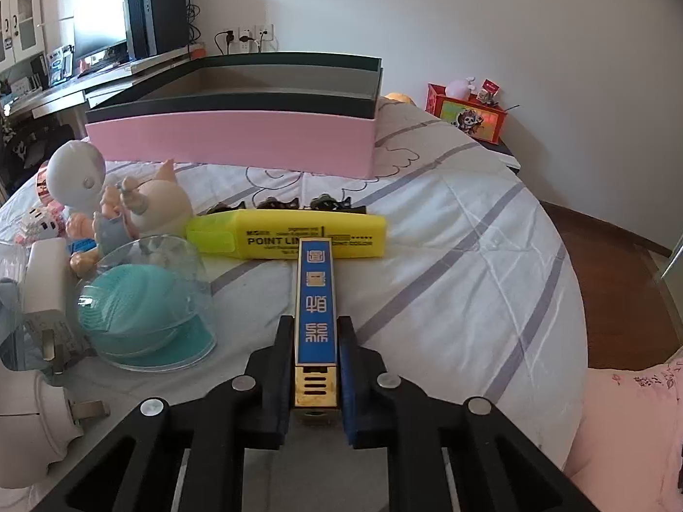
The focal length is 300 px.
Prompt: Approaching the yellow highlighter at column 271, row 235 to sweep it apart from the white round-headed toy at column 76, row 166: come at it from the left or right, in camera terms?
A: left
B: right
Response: A: left

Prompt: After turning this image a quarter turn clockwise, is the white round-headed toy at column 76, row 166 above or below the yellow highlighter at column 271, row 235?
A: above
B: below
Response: A: above

